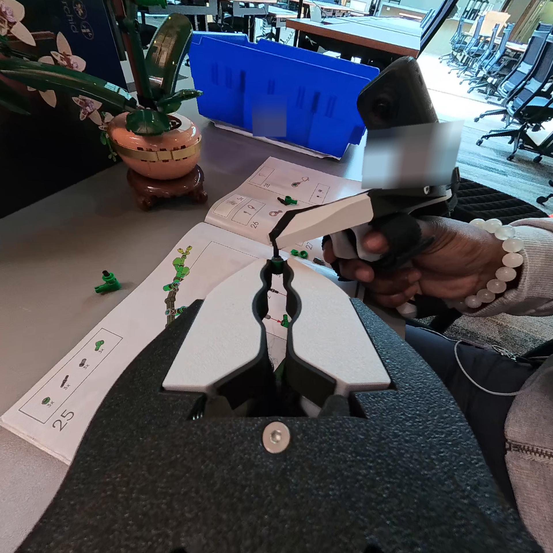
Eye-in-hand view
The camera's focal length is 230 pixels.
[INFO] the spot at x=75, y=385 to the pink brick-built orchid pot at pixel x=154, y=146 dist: 19 centimetres
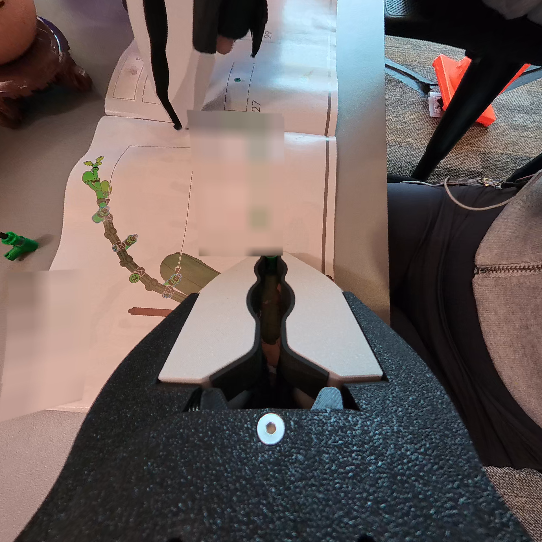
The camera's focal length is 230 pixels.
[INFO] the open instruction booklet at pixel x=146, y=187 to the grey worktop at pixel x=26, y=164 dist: 9 centimetres
